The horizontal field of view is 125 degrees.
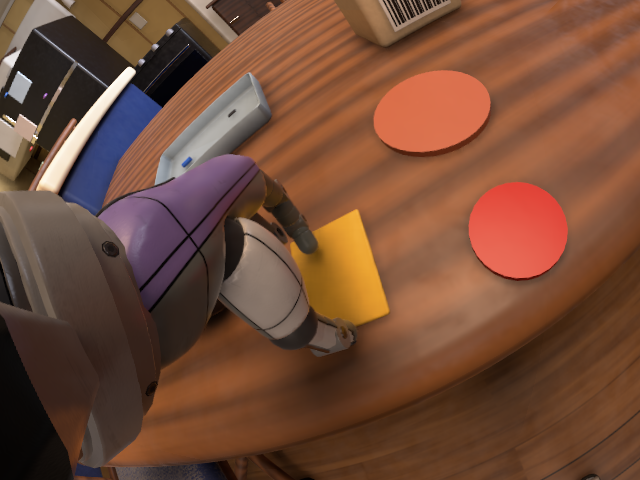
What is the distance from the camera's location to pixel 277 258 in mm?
95

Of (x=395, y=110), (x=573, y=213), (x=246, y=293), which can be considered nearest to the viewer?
(x=246, y=293)

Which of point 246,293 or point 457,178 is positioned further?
point 457,178

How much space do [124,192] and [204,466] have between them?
0.68 m

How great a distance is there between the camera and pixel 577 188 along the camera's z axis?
0.13m

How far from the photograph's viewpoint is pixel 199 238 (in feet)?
0.23

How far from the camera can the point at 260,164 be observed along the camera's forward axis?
1.007 feet

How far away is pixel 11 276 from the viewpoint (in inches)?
1.04

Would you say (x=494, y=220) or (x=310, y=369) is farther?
(x=310, y=369)

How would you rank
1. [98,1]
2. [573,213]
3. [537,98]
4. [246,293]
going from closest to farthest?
[246,293] → [573,213] → [537,98] → [98,1]

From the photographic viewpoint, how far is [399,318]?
0.525 ft

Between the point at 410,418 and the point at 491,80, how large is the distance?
860 millimetres

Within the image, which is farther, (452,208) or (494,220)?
(452,208)

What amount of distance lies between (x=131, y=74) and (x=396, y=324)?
1.78 metres

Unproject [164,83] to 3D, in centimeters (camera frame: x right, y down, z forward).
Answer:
(-140.4, -141.3, 213.6)

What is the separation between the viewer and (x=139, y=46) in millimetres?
2331

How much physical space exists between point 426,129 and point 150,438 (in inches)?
15.41

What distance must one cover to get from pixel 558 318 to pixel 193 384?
280 mm

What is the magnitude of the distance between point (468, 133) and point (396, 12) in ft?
0.62

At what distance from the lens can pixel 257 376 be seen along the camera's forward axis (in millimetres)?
193

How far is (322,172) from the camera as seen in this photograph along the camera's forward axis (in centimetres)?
24.7

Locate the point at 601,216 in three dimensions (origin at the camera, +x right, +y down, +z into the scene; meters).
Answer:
(0.161, -0.013, 0.113)

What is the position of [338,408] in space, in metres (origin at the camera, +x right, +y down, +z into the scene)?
(0.011, 0.101, 0.156)
